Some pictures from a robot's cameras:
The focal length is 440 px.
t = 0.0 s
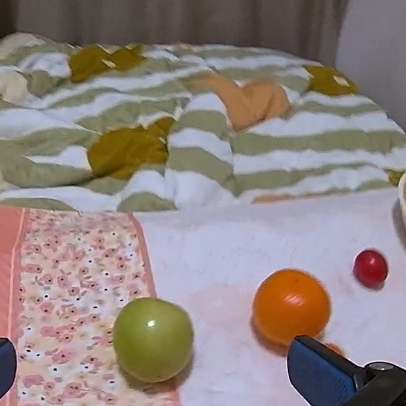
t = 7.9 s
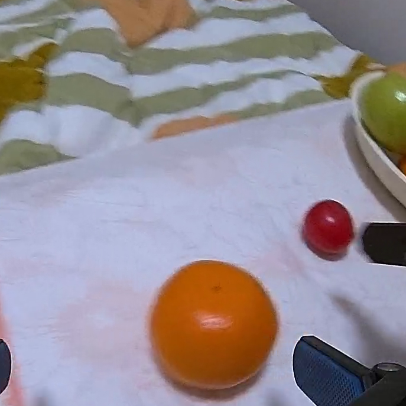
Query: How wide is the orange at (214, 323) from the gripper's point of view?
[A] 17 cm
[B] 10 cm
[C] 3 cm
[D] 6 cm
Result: D
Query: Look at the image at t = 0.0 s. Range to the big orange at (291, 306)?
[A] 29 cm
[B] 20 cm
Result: A
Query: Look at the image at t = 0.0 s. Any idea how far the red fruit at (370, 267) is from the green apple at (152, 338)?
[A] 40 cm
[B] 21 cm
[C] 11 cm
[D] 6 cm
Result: B
